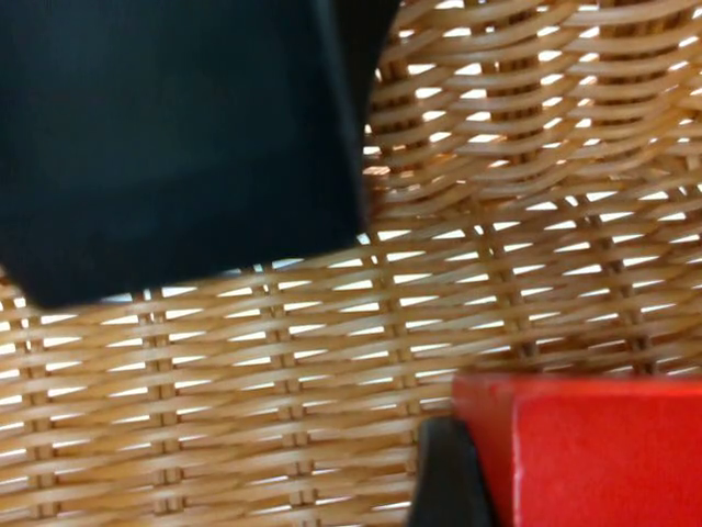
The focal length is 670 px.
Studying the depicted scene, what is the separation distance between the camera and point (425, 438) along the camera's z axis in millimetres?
108

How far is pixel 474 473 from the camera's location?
0.306 feet

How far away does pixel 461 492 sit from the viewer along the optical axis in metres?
0.088

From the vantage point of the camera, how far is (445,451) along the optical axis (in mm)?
100

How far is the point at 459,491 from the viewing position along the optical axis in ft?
0.289
